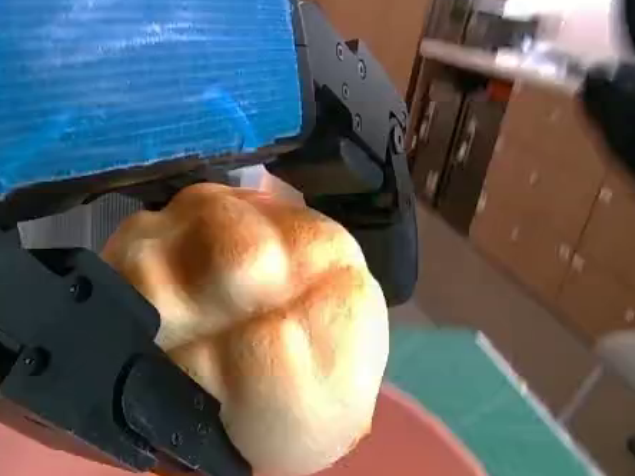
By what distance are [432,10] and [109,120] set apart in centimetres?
412.7

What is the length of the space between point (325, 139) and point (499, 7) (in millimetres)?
3681

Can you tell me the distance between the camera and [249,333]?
4.37 inches

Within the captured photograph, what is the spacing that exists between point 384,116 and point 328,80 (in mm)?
29

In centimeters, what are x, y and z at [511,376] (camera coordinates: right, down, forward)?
(16.2, 11.6, 47.1)

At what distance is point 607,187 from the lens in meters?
2.034

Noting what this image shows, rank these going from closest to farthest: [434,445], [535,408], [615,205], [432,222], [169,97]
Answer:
1. [169,97]
2. [434,445]
3. [535,408]
4. [615,205]
5. [432,222]

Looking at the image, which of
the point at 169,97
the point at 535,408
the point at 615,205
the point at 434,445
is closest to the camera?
the point at 169,97

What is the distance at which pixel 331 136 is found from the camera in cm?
13.2

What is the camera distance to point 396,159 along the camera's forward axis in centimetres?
15.4

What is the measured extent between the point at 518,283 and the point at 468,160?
32.30 inches

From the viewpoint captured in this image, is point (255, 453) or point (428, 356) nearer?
point (255, 453)

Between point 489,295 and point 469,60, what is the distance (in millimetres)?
1415

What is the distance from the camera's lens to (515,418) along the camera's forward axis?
16.51 inches

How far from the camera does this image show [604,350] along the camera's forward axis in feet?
4.072

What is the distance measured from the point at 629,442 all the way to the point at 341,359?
1.793 m

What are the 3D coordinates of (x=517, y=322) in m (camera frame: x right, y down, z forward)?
(0.747, 0.317, 2.117)

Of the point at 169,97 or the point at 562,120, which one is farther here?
the point at 562,120

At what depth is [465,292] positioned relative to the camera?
2.279 m

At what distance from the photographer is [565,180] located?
2222 millimetres

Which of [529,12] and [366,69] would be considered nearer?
[366,69]

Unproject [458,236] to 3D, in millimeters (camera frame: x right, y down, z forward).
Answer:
(721, -7, 2901)

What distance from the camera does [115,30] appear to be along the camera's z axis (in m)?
0.065
